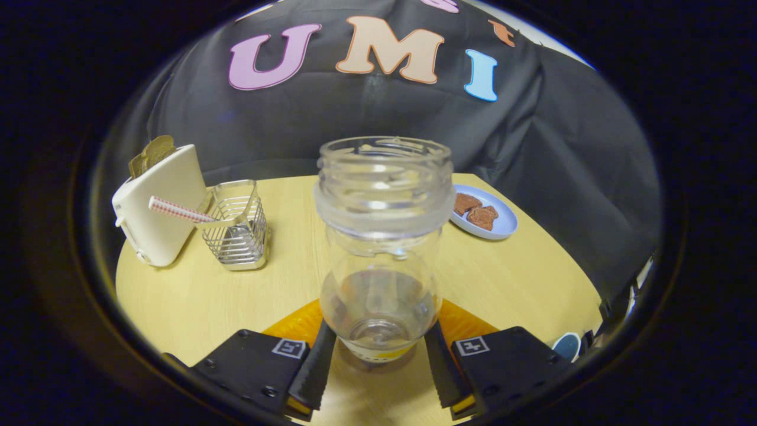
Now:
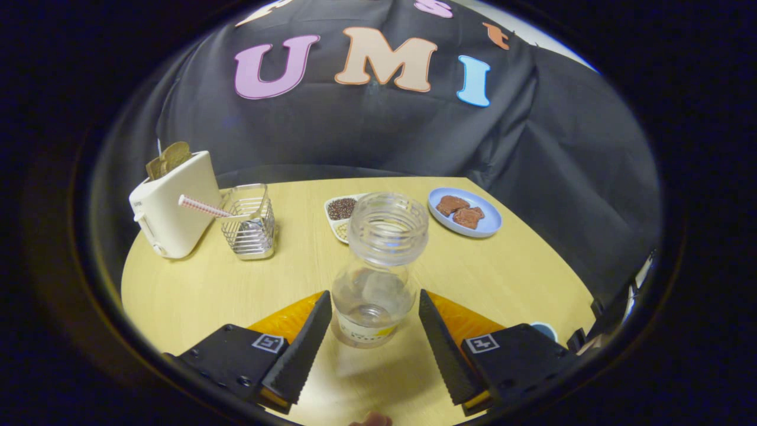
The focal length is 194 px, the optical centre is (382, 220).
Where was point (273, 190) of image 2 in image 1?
[264, 188]
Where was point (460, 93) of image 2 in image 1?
[467, 87]
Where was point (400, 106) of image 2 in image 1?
[405, 98]
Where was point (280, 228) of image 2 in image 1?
[273, 231]
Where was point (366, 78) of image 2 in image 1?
[370, 67]
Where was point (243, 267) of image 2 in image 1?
[232, 279]
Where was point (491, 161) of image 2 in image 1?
[498, 157]
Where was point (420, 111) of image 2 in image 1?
[426, 103]
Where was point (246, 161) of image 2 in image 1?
[239, 156]
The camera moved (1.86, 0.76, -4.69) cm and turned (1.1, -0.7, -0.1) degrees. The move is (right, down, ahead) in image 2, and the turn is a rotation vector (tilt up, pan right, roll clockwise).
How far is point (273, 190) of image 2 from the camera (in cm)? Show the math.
In image 1: (264, 188)
Lens distortion: too large to triangulate
Depth ≈ 45.6 cm
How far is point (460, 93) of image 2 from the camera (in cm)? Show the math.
In image 1: (467, 87)
Lens distortion: too large to triangulate
Depth ≈ 55.1 cm
